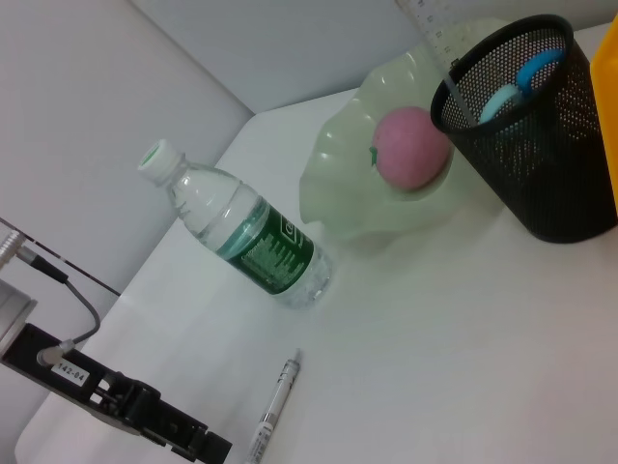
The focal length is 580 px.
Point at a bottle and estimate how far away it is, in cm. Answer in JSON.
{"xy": [233, 221], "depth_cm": 44.8}
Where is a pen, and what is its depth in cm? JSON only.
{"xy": [261, 440], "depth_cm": 41.5}
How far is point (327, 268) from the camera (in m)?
0.496
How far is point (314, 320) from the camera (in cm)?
47.5
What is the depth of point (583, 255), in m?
0.331
